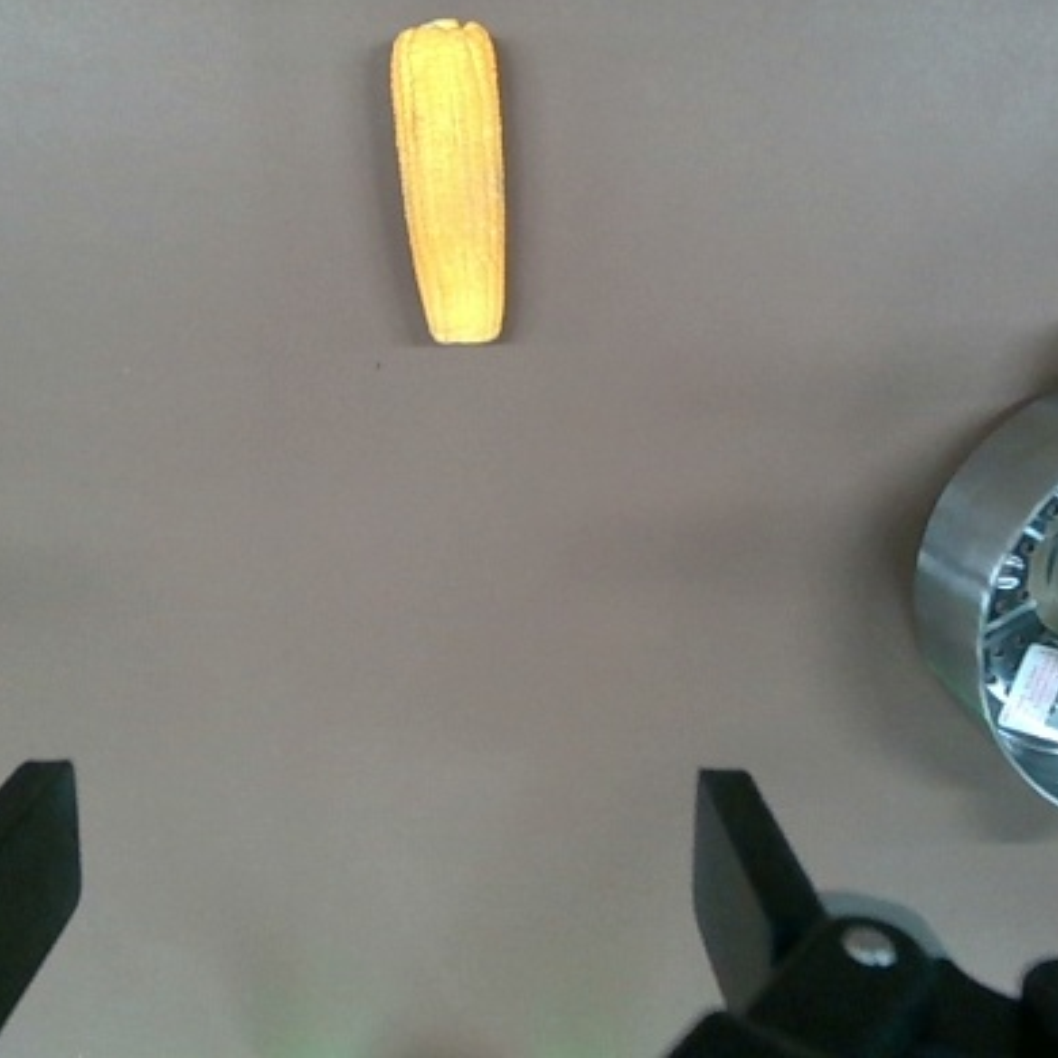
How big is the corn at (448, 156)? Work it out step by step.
Actual size: about 15.2 cm
Edges: (439, 20), (462, 342)
Size in the image = sqrt((462 - 439)^2 + (342 - 20)^2) = 323 px
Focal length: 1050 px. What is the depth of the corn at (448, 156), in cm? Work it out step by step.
Depth = focal length * actual size / size in the image = 1050 * 15.2 / 323 = 49.4 cm
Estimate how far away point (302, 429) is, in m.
0.570
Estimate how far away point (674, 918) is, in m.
0.650
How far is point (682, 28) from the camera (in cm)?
52.4
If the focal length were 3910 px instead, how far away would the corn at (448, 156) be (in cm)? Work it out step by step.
Depth = focal length * actual size / size in the image = 3910 * 15.2 / 323 = 184.0 cm
